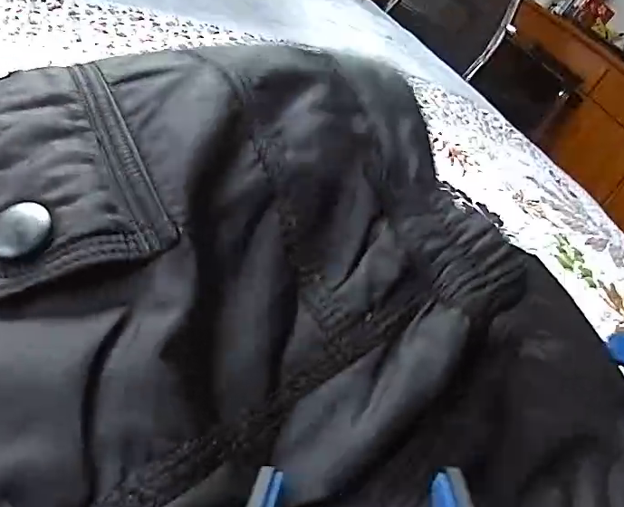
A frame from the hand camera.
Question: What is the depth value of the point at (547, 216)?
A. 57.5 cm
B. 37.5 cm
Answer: A

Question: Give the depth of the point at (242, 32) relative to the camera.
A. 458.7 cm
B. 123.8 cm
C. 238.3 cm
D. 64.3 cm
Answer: D

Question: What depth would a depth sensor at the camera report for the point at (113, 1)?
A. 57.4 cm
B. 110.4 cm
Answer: A

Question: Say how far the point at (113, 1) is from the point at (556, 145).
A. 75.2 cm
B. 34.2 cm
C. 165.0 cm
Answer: C

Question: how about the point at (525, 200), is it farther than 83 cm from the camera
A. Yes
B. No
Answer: B

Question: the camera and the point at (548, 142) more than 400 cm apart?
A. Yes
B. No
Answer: B

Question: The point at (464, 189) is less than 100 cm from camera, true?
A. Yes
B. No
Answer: A

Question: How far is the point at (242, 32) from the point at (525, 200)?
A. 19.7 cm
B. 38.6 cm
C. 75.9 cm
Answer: B

